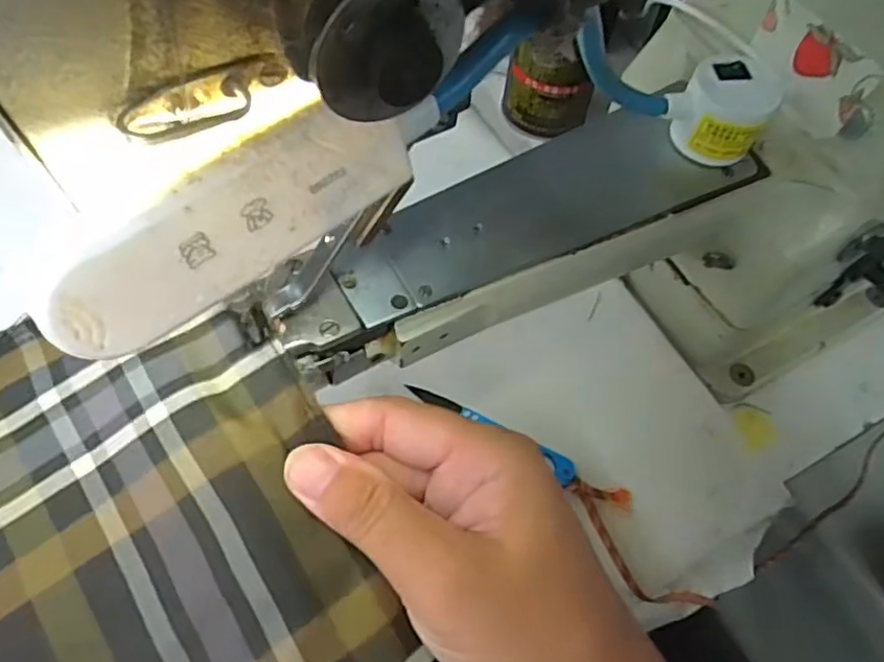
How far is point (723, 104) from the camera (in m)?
0.27
